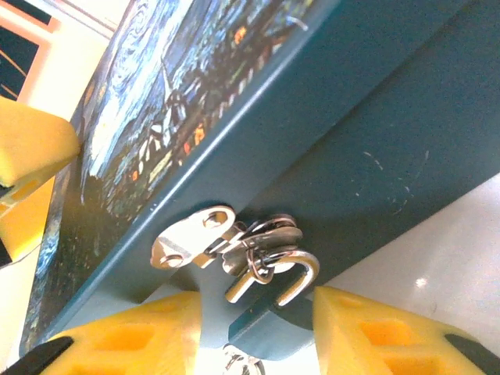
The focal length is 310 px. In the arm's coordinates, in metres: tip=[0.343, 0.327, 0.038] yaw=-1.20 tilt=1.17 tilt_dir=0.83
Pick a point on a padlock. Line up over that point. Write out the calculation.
Padlock: at (308, 263)
Going straight down, the gripper lands at: (256, 304)
Offset right in the image: about 0.024 m
Offset up in the image: about 0.007 m
Image right, in the arm's axes = (cos(yaw), sin(yaw)) = (cos(-1.20), sin(-1.20)) = (0.362, -0.932)
Image up, in the arm's axes = (-sin(yaw), cos(yaw)) = (0.932, 0.362)
Move = offset right * image right + offset up * image up = 0.024 * (0.362, -0.932) + 0.007 * (0.932, 0.362) = (0.015, -0.020) m
New position = tip + move = (0.343, 0.327) + (0.015, -0.020) = (0.358, 0.307) m
Distance to move = sqrt(0.015^2 + (-0.020)^2) = 0.025 m
Lined up before moving (within 0.02 m)? 0.025 >= 0.02, so no
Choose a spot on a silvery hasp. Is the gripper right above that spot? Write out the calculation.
Silvery hasp: at (186, 238)
Going straight down, the gripper lands at: (256, 304)
Offset right in the image: about 0.019 m (measured in the arm's xy plane; from this camera angle, the point appears left of the landing spot)
Offset up in the image: about 0.007 m
Image right, in the arm's axes = (cos(yaw), sin(yaw)) = (cos(-1.20), sin(-1.20)) = (0.362, -0.932)
Image up, in the arm's axes = (-sin(yaw), cos(yaw)) = (0.932, 0.362)
Move = offset right * image right + offset up * image up = 0.019 * (0.362, -0.932) + 0.007 * (0.932, 0.362) = (0.013, -0.015) m
New position = tip + move = (0.343, 0.327) + (0.013, -0.015) = (0.356, 0.312) m
Distance to move = sqrt(0.013^2 + (-0.015)^2) = 0.01985 m
Lined up (within 0.02 m)? 0.01985 < 0.02, so yes
